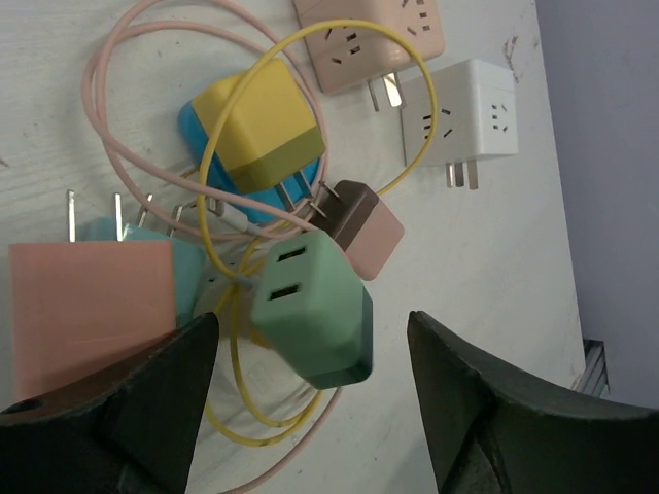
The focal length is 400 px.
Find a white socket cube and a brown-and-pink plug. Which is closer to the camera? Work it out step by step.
White socket cube: pixel (463, 114), depth ≈ 24.9 cm
Brown-and-pink plug: pixel (360, 227), depth ≈ 21.4 cm
Comparison: 21.4 < 24.9
Closer: brown-and-pink plug
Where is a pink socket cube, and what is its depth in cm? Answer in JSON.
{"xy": [381, 42], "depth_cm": 19.3}
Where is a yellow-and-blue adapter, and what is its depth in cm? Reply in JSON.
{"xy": [252, 135], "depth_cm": 15.5}
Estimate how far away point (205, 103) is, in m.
0.155
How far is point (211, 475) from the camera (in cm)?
18.9
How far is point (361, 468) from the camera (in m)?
0.260
